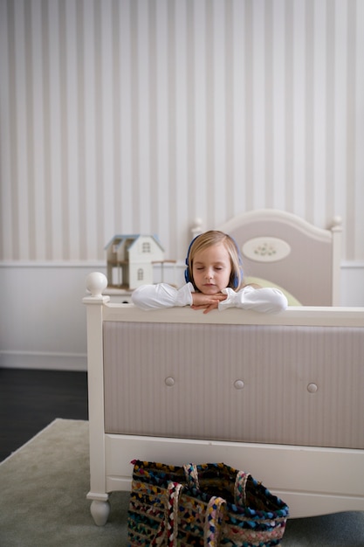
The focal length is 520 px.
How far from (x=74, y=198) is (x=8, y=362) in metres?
1.28

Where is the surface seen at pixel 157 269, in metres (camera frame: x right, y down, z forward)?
(-0.16, -0.03, 3.48)

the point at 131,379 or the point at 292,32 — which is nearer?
the point at 131,379

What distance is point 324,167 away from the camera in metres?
3.24

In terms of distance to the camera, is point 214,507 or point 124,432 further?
point 124,432

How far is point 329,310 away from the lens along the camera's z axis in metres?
1.44

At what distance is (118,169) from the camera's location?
11.6 ft

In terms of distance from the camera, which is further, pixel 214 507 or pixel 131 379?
pixel 131 379

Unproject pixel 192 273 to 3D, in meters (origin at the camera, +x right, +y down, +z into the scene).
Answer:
(0.03, 0.00, 1.69)

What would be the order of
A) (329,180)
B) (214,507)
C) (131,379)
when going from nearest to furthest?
(214,507)
(131,379)
(329,180)

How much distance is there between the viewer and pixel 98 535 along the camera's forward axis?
5.04 feet

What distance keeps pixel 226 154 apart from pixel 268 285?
1069 mm

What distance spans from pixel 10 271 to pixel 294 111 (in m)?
2.24

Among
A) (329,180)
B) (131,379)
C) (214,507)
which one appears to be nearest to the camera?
(214,507)

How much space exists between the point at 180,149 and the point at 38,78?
1156 mm

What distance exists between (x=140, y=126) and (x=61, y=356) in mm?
1691

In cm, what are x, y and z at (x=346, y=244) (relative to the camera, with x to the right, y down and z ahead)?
(103, -18, 324)

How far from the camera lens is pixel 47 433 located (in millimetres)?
2391

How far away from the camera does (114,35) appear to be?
349cm

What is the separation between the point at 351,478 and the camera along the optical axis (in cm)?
143

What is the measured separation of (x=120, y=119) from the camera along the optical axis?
3510mm

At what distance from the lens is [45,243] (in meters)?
3.70

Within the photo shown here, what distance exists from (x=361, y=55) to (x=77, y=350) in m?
2.67
